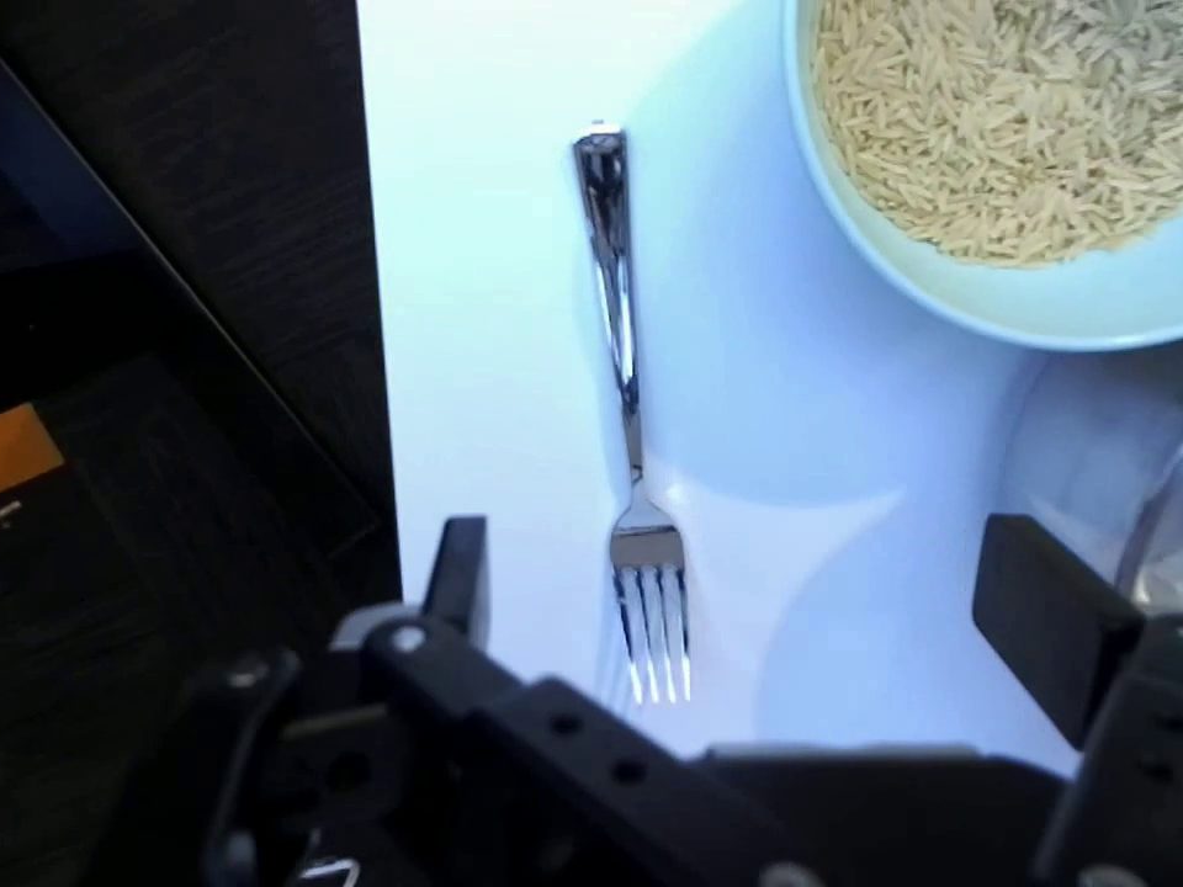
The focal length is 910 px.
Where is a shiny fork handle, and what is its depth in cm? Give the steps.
Position in the image: (604, 143)
Edge pixels: (597, 123), (634, 481)
Size in the image = sqrt((634 - 597)**2 + (481 - 123)**2) = 360 px
Physical size ~ 11.2 cm
Distance = focal length * physical size / size in the image = 910 * 11.2 / 360 = 28.3 cm
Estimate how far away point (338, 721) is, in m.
0.111
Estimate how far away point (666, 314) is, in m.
0.285
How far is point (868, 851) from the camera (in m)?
0.083
